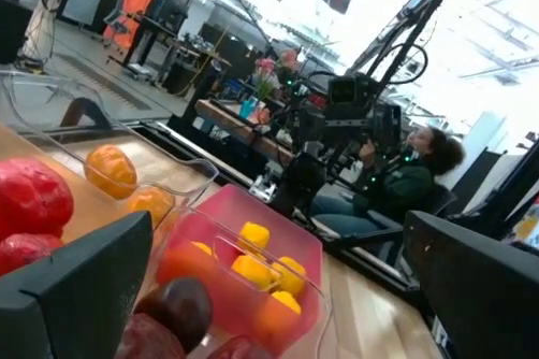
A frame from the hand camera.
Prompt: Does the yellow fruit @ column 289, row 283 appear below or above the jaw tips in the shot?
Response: below

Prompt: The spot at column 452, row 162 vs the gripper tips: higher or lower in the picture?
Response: higher

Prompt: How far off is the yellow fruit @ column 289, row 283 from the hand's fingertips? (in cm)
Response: 36.0 cm

